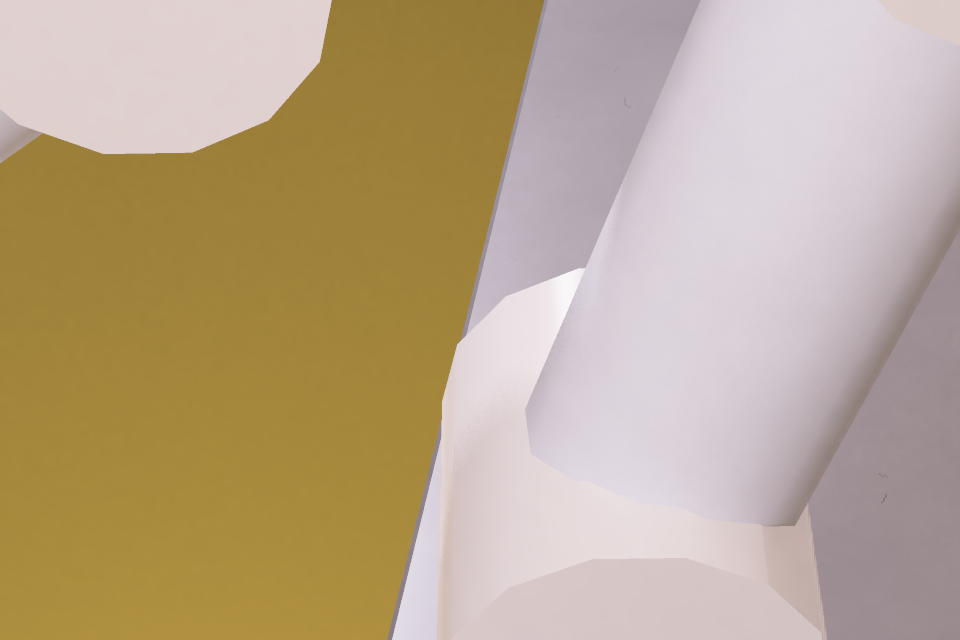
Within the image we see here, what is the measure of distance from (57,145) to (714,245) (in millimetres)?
1947

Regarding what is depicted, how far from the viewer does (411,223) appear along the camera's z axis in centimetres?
225.4

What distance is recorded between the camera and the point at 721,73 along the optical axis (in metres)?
0.467

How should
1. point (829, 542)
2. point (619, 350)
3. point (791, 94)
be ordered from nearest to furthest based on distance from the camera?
point (791, 94)
point (619, 350)
point (829, 542)

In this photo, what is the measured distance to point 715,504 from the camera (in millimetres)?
518

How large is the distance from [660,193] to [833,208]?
4.0 cm

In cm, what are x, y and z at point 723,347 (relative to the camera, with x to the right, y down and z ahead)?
(5.0, 0.6, 49.1)

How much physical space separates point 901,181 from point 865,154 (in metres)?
0.010

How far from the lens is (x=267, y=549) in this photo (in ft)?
6.374

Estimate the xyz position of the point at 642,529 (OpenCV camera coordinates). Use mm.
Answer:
(35, 45, 516)

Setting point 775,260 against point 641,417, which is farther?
point 641,417

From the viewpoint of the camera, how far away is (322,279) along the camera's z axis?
2196 millimetres

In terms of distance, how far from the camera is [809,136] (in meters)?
0.457

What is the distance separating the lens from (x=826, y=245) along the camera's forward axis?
0.471 metres

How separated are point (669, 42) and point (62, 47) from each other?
1.689 ft

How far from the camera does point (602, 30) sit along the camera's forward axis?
1.010 metres

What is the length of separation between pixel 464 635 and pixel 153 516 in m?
1.477

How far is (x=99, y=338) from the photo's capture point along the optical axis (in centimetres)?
214.5

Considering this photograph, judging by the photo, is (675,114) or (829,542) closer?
(675,114)

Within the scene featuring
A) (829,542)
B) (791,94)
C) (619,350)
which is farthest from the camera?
(829,542)

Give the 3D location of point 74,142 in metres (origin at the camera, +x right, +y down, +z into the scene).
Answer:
(-0.091, -0.040, 0.536)

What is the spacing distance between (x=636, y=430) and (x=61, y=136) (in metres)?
0.144
